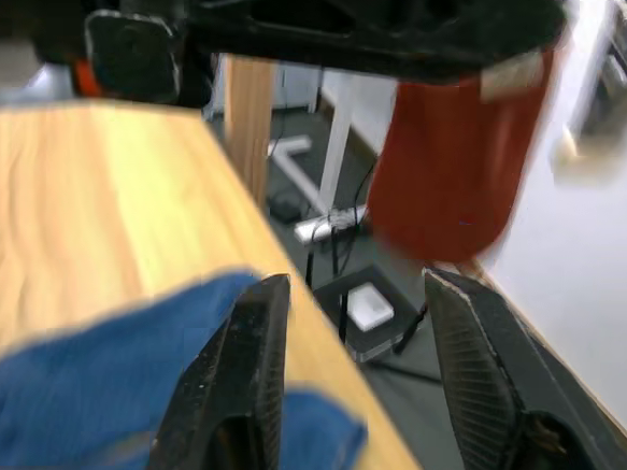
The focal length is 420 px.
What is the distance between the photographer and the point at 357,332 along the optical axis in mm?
983

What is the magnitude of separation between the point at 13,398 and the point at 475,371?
0.255m

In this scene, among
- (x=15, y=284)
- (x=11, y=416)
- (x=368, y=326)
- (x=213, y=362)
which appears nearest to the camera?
(x=213, y=362)

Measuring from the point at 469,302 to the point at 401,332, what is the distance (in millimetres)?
966

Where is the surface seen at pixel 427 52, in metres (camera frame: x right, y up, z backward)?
(0.022, 0.035, -0.079)

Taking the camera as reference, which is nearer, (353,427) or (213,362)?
(213,362)

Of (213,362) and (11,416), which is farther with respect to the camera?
(11,416)

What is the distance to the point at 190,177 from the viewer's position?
0.419 metres

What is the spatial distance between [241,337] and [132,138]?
0.451m

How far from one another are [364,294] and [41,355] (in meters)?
0.871

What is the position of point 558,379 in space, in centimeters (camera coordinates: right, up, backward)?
(3.7, -2.1, -6.1)

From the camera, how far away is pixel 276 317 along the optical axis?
0.085 m

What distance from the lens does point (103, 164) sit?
42.7 centimetres

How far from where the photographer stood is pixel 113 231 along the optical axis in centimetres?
35.5

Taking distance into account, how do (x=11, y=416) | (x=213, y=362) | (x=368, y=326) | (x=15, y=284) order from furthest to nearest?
(x=368, y=326) > (x=15, y=284) > (x=11, y=416) > (x=213, y=362)

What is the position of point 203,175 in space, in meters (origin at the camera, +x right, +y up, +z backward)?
(-0.110, 0.059, -0.424)

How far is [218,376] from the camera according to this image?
6.6 centimetres

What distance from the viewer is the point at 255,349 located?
0.070 metres

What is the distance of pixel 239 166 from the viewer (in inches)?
19.30

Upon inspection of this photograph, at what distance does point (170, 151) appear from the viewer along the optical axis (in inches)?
17.80

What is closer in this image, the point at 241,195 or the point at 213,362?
the point at 213,362

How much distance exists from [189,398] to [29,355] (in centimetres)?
24.1

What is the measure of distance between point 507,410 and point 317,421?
0.653 feet
